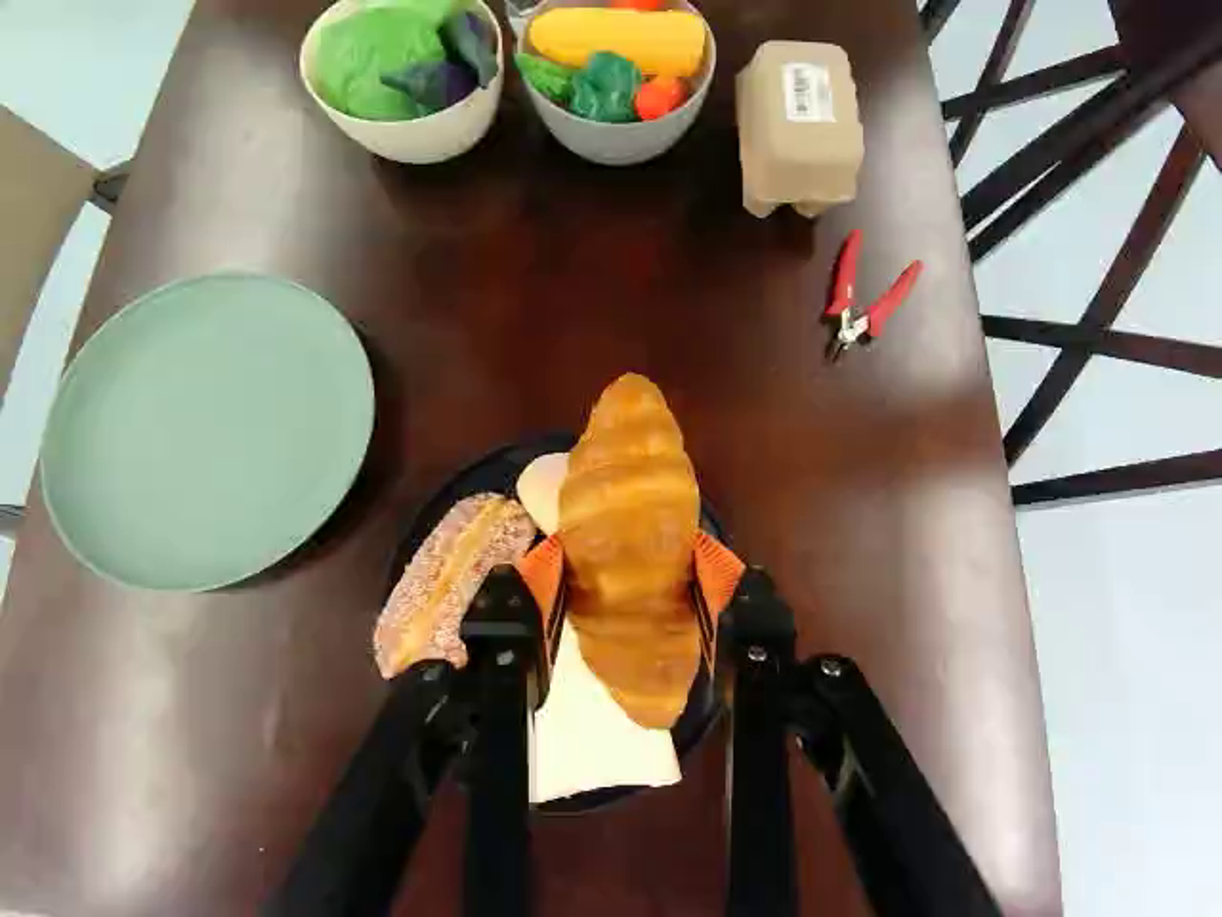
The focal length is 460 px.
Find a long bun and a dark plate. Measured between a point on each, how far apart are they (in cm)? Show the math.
Long bun: at (430, 602), depth ≈ 28.3 cm
Dark plate: at (499, 465), depth ≈ 35.6 cm
Difference in the image plane ≈ 9.0 cm
Depth difference = 35.6 - 28.3 = 7.3 cm
Straight-line distance = sqrt(difference in the image plane^2 + depth difference^2) = sqrt(9.0^2 + 7.3^2) = 11.6 cm
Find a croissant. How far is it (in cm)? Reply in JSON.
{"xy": [634, 480], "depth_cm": 17.2}
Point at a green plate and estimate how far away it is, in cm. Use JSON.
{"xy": [207, 432], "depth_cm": 35.4}
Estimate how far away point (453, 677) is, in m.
0.125
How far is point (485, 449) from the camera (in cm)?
36.8
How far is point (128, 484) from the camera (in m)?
0.345
